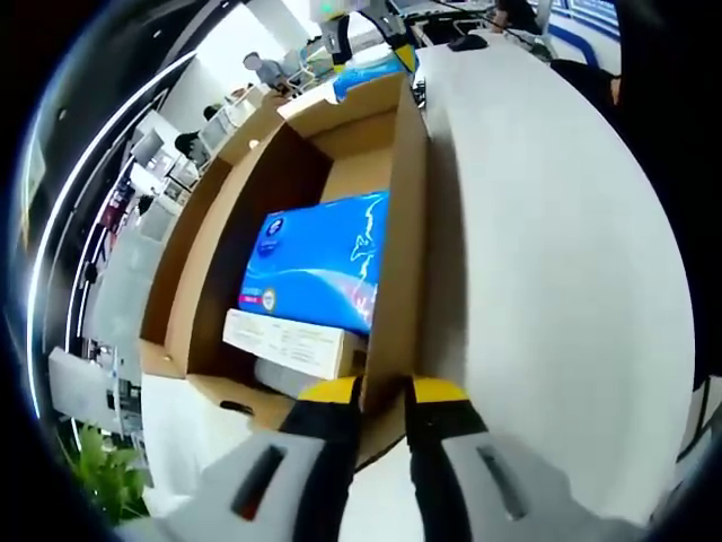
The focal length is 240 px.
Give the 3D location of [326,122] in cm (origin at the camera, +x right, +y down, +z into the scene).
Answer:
(-5.8, -17.7, 23.1)

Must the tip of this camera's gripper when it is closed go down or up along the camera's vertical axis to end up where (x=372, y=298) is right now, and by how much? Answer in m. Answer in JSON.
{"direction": "up", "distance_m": 0.039}

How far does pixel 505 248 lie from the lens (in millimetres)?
161

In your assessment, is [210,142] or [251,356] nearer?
[251,356]

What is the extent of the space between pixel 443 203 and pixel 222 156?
0.341 meters

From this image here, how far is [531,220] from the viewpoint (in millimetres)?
158

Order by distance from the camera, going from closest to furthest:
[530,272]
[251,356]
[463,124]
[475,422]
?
[475,422] < [530,272] < [251,356] < [463,124]

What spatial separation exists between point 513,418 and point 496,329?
64 millimetres

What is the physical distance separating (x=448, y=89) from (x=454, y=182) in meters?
0.211

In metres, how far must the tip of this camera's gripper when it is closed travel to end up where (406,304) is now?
0.040

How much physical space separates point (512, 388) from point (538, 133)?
25.2 cm

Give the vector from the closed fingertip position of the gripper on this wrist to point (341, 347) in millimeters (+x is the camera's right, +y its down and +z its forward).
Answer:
(-15, -15, -12)

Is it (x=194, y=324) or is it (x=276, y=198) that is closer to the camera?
(x=194, y=324)

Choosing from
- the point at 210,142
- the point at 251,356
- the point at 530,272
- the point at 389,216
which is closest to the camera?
the point at 389,216

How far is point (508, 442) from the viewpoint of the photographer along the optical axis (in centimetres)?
11.0

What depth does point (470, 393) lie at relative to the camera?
0.135 metres

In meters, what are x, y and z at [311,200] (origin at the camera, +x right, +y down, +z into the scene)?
(-0.078, -0.091, 0.272)

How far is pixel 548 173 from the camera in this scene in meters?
0.163

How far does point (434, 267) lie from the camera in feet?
0.593

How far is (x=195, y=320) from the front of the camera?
0.148m

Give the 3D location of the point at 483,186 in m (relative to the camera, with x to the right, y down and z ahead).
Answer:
(0.096, -0.079, 0.188)

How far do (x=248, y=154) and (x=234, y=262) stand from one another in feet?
0.596

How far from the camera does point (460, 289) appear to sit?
166mm

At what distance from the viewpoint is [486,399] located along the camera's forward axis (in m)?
0.129

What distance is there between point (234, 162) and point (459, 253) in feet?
1.150

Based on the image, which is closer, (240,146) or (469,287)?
(469,287)

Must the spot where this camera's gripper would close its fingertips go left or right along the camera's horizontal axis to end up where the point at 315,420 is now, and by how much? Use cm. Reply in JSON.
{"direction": "left", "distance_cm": 1.9}
